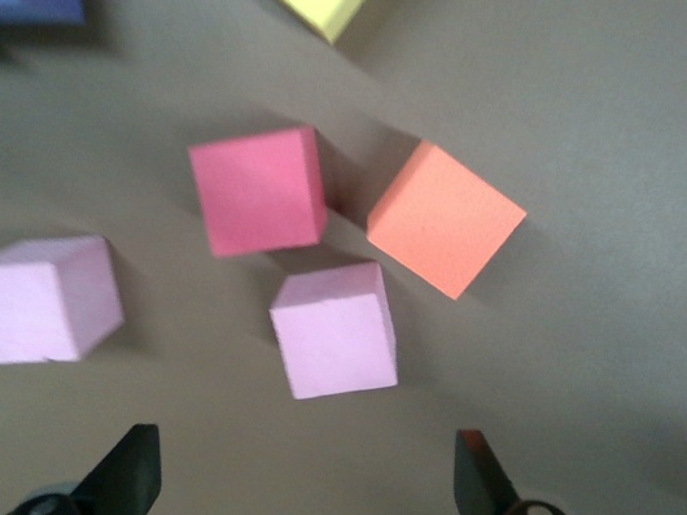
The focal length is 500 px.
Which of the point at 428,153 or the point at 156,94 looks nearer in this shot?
the point at 428,153

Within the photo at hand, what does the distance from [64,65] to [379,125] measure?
199 mm

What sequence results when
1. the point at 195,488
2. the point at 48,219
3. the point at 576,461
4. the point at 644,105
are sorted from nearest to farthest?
the point at 644,105, the point at 48,219, the point at 576,461, the point at 195,488

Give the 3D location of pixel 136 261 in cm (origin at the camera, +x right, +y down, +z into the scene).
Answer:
(-14.3, 0.3, 34.5)

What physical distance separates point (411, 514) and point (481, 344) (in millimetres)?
154

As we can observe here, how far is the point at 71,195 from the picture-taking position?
0.335m

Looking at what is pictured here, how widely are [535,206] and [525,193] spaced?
0.011 meters

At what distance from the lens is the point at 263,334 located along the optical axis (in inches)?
13.95

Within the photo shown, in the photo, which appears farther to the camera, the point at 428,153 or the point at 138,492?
the point at 428,153

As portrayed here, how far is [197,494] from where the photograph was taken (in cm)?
39.9

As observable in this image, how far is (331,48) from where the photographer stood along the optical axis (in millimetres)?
297

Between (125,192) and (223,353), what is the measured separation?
5.11 inches

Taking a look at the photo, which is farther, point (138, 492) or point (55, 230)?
point (55, 230)

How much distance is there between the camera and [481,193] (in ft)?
0.835

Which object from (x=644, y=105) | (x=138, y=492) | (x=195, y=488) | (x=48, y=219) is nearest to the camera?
(x=138, y=492)

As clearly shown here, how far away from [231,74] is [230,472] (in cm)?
29.4

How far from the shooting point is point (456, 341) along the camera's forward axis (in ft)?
1.132

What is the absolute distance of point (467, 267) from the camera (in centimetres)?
26.6

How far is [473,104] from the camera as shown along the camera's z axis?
0.301 meters

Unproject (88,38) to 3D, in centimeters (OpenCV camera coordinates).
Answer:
(-15.6, -13.4, 30.5)

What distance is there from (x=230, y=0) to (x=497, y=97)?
167 mm

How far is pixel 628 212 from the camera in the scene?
312 millimetres

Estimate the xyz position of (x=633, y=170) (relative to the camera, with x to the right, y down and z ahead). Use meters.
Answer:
(0.176, -0.053, 0.305)
